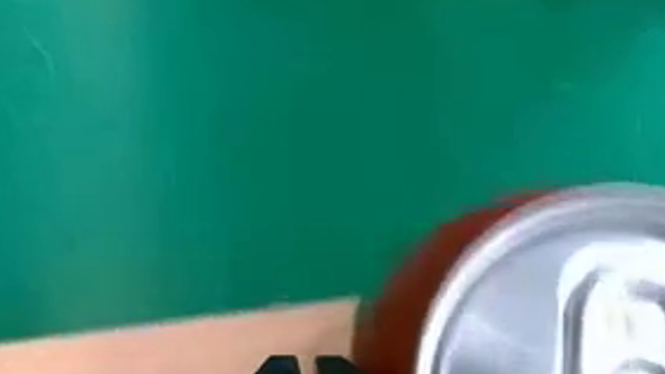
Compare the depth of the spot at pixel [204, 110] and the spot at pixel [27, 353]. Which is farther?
The spot at pixel [204, 110].

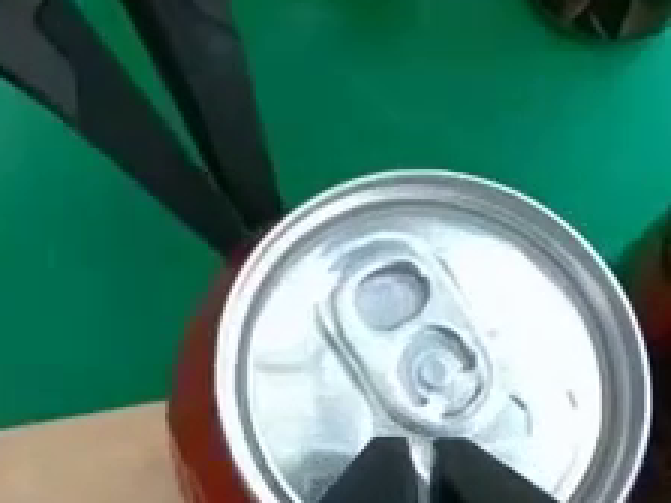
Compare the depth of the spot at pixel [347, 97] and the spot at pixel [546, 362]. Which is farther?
The spot at pixel [347, 97].

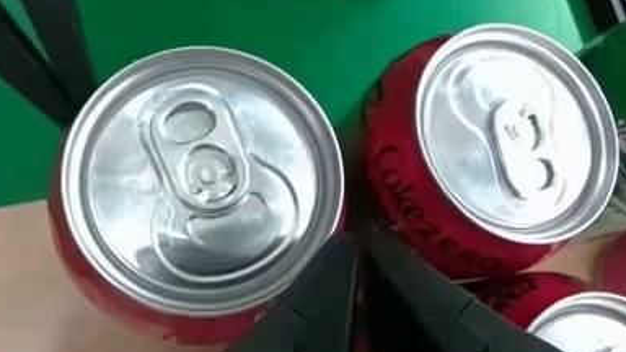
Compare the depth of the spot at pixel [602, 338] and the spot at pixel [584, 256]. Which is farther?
The spot at pixel [584, 256].

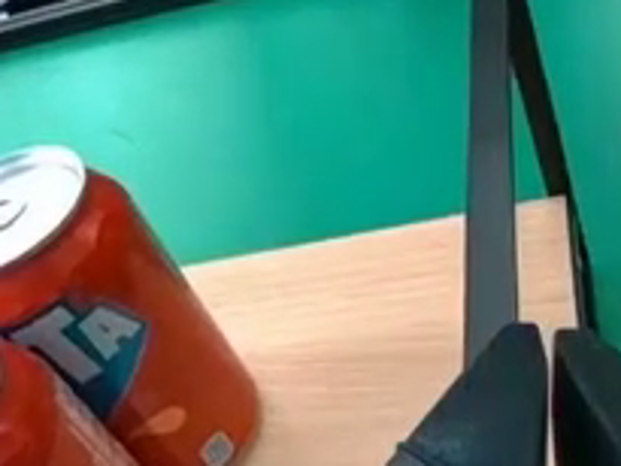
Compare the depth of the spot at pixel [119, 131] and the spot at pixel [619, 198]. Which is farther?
The spot at pixel [119, 131].

